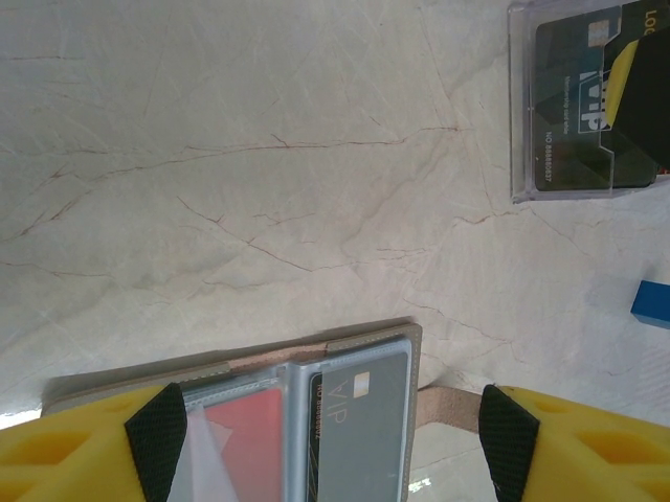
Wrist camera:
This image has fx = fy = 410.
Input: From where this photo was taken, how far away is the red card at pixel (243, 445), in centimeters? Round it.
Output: roughly 15 cm
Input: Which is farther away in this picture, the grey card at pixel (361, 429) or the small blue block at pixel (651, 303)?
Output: the small blue block
